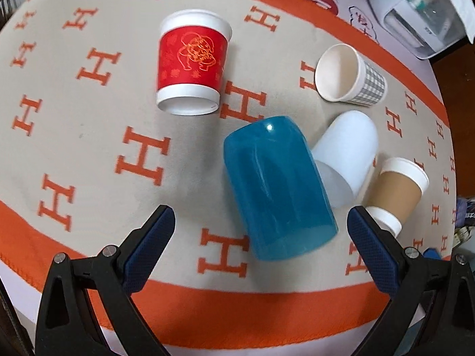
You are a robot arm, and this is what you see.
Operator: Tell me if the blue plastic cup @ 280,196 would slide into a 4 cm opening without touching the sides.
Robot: No.
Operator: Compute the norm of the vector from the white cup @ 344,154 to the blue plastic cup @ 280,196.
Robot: ~7.4 cm.
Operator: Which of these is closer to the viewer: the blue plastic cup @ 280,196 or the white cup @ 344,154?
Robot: The blue plastic cup.
